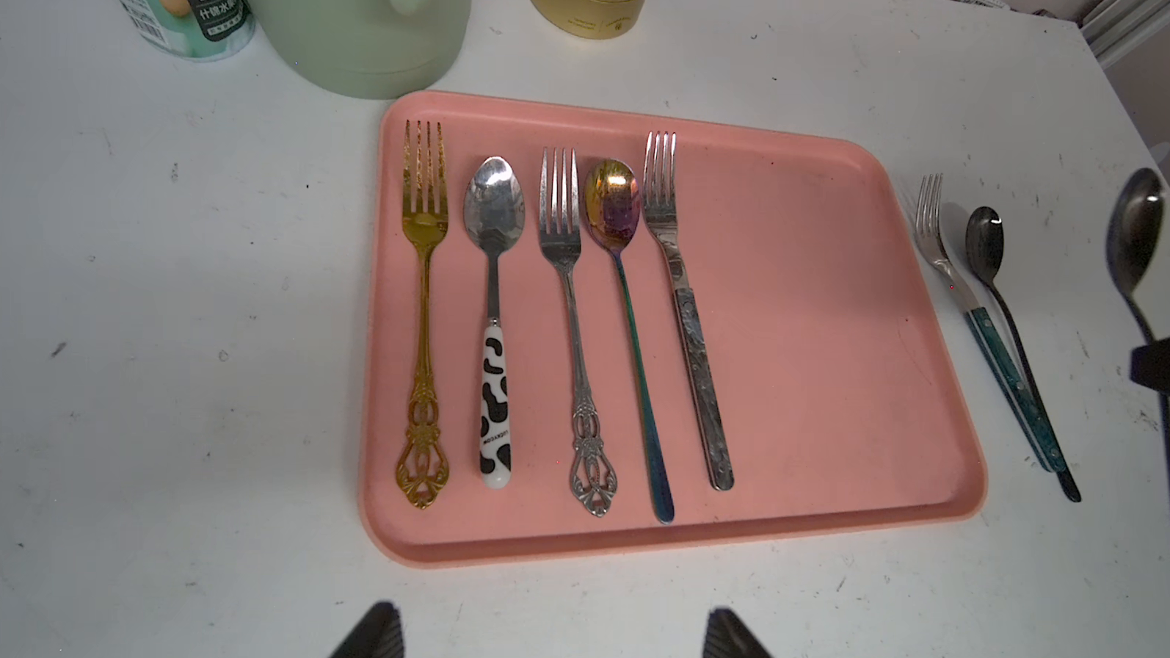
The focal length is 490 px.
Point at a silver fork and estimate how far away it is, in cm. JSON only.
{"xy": [558, 211], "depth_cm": 32.3}
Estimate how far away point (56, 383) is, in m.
0.232
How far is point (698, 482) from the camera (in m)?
0.283
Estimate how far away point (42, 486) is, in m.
0.218
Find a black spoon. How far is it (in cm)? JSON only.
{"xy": [984, 244], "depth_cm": 38.2}
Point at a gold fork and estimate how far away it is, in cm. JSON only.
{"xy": [421, 471], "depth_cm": 24.9}
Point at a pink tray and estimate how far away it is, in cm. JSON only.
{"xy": [852, 437], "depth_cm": 31.6}
